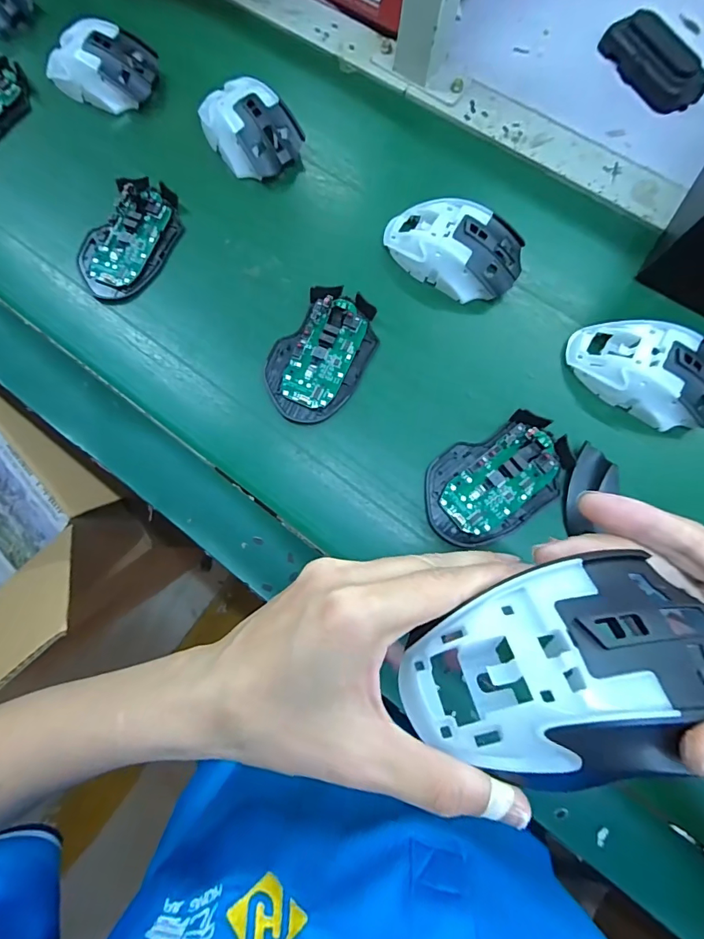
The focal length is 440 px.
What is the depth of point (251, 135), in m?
0.384
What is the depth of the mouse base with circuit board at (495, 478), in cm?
32.5
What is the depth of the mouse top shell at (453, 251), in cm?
36.7
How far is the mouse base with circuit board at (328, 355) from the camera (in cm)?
35.3
